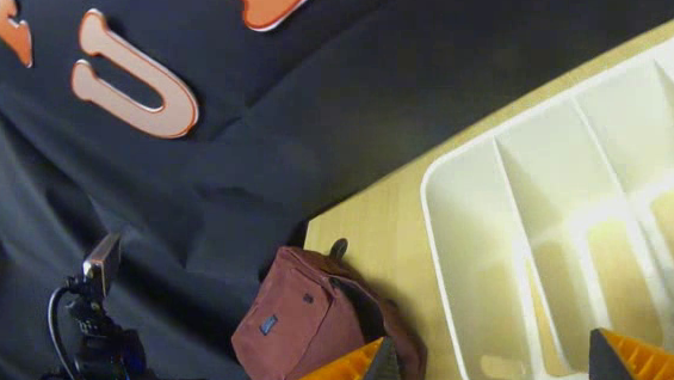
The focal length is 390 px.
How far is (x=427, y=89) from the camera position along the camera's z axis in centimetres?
55.6

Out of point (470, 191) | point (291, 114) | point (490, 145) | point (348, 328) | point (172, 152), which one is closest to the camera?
point (490, 145)

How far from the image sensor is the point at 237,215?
3.127 feet

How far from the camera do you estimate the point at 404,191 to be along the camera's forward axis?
0.736 metres

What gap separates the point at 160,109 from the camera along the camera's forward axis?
0.644m

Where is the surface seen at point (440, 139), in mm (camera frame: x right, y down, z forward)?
(185, -105, 665)

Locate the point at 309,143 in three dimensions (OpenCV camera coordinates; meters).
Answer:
(-0.053, -0.093, 0.700)

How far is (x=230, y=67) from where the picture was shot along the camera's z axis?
1.801ft

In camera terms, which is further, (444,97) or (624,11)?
(444,97)

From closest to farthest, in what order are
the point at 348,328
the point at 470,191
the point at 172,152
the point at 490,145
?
the point at 490,145 → the point at 470,191 → the point at 348,328 → the point at 172,152

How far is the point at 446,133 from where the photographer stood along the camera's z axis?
649mm

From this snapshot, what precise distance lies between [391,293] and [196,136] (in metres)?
0.484

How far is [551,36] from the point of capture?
432 mm

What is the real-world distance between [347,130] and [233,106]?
20.8 centimetres

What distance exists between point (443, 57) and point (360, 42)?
12.1cm

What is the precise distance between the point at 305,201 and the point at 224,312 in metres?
0.466

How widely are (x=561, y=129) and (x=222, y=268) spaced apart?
0.868 metres

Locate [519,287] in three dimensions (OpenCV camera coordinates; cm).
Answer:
(21.6, 13.9, 41.4)

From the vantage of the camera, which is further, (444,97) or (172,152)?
(172,152)

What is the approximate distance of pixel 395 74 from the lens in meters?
0.537

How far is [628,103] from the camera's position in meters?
0.250

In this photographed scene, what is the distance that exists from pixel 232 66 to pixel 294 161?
266 millimetres

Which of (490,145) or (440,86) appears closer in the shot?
(490,145)
